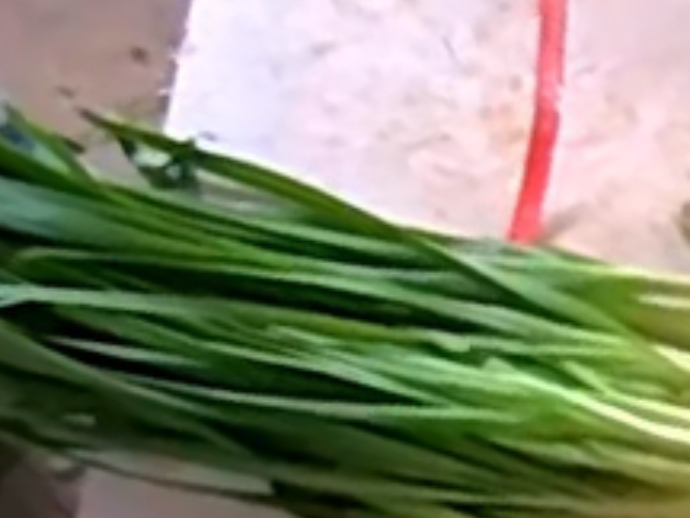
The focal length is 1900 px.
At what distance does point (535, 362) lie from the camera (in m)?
0.67

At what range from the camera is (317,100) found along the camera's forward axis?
81.4cm

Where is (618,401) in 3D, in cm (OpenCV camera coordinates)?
(9.4, 4.9, 65.2)

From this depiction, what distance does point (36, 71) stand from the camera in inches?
50.31

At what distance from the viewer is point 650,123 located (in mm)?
775

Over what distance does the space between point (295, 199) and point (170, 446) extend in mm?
112

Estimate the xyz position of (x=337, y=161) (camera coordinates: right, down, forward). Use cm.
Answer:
(-0.3, -4.0, 78.1)

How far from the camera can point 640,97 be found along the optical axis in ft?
2.58

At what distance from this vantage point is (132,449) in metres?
0.70

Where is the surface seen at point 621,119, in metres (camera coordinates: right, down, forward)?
(0.113, -0.057, 0.779)

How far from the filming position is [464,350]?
67.4 cm

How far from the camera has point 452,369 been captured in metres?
0.66

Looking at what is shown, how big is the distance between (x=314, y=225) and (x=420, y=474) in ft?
0.37

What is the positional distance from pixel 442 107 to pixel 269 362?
17.8 cm

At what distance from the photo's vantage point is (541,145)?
2.472ft
